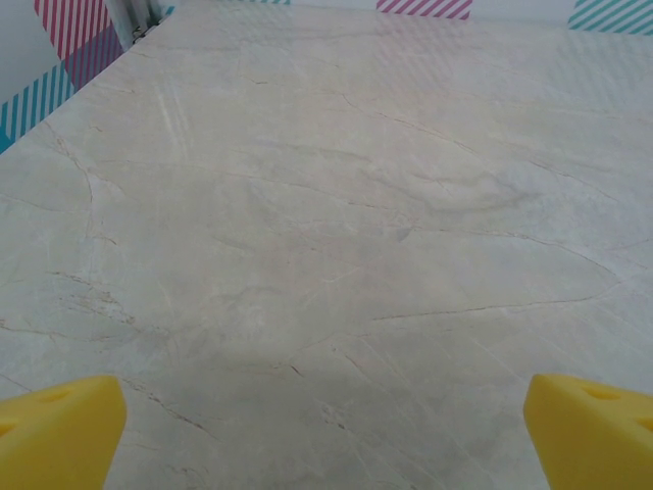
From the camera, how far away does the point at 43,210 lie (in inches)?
8.72

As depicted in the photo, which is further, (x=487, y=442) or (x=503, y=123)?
(x=503, y=123)

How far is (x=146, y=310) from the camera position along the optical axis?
0.588ft

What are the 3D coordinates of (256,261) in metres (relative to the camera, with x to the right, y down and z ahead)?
(-0.031, 0.008, 0.197)

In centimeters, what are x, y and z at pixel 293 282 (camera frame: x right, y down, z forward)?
(-1.3, 1.7, 18.9)

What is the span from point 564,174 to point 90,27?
439 mm

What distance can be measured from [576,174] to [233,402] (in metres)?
0.226

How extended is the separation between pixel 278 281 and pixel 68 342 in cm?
9.3

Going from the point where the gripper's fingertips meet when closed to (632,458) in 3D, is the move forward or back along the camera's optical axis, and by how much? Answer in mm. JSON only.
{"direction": "back", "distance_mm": 29}

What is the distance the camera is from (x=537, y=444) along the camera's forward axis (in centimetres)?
9.0

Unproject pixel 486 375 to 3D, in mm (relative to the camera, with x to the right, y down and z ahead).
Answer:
(66, 51, 158)

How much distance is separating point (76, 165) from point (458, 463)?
260 millimetres

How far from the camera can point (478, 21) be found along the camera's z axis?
375mm

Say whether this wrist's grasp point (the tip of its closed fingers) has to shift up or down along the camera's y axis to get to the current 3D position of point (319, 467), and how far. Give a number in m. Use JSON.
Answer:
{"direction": "down", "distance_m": 0.042}

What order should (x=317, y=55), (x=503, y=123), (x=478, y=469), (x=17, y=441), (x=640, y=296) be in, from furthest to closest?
(x=317, y=55) > (x=503, y=123) > (x=640, y=296) > (x=478, y=469) > (x=17, y=441)

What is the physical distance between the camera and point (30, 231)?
0.695 feet

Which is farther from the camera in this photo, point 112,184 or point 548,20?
point 548,20

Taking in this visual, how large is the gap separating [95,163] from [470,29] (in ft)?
1.106

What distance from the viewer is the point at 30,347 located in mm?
169

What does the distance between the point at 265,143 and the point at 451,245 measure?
133 millimetres

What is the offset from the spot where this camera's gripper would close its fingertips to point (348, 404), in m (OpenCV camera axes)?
(0.010, 0.025, 0.059)

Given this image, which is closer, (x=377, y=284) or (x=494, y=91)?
(x=377, y=284)

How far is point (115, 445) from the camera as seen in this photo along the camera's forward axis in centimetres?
9.2

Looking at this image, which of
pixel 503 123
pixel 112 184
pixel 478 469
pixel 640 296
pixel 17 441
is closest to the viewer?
pixel 17 441

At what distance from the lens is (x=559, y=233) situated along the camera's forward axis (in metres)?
0.206

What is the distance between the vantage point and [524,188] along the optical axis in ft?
0.745

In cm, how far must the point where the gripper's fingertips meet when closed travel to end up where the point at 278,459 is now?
6.4
